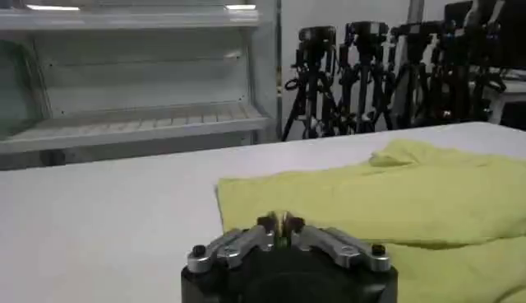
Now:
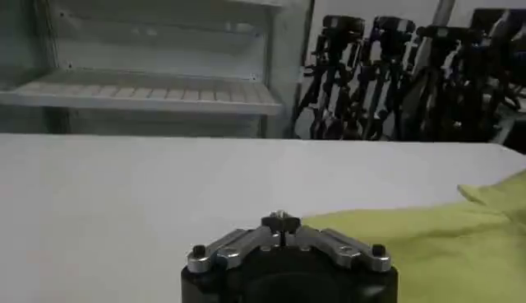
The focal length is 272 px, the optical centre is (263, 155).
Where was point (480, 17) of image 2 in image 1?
[450, 12]
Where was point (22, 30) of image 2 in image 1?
[15, 84]
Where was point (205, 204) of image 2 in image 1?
[180, 210]
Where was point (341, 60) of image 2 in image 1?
[321, 68]
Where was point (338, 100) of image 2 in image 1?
[323, 106]
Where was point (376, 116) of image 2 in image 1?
[365, 118]
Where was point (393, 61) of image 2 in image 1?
[372, 62]
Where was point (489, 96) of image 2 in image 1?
[473, 83]
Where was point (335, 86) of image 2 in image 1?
[319, 93]
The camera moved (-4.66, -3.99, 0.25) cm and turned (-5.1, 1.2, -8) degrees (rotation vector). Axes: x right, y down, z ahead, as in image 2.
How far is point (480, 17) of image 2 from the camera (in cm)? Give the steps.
Match in image 1: (450, 12)
Lens distortion: small
With the camera's turn undone = (450, 12) rotated by (5.1, -1.2, 8) degrees = (471, 11)
Disparity in x = 471 - 480 = -9 px, too small to triangulate
Depth by eye ≈ 159.7 cm
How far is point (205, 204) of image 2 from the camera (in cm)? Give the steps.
Match in image 1: (180, 210)
Lens distortion: small
With the camera's turn undone = (180, 210) rotated by (5.1, -1.2, 8) degrees = (170, 173)
Disparity in x = 170 - 205 = -35 px
Pixels from centre = 170 - 263 = -93 px
Depth = (focal length × move right - pixels from centre × move ahead) / disparity = (272 × (-4.66) - (-93) × 0.25) / (-35) = (-1267.52 - (-23.25)) / (-35) = -1244.27 / (-35) = 35.6 cm
